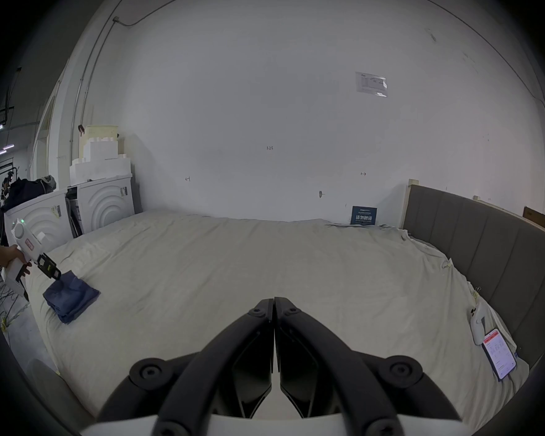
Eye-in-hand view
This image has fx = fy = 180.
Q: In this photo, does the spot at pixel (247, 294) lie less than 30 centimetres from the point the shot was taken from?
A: No.
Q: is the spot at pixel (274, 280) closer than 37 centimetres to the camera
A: No.
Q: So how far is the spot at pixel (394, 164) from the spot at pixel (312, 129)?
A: Best guess: 59.1 centimetres.
